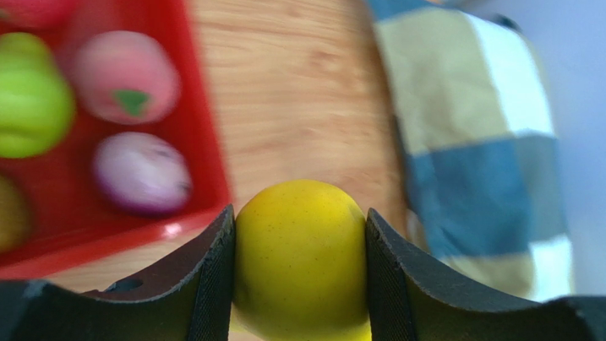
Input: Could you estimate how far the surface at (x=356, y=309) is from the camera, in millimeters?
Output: 118 mm
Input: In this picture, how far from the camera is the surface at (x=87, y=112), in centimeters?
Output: 31.7 cm
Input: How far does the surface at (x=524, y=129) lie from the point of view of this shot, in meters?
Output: 0.509 m
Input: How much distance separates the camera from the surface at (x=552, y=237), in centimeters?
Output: 51.7 cm
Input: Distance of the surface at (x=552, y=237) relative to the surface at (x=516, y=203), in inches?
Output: 3.8 in
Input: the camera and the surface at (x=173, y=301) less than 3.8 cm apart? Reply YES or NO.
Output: NO
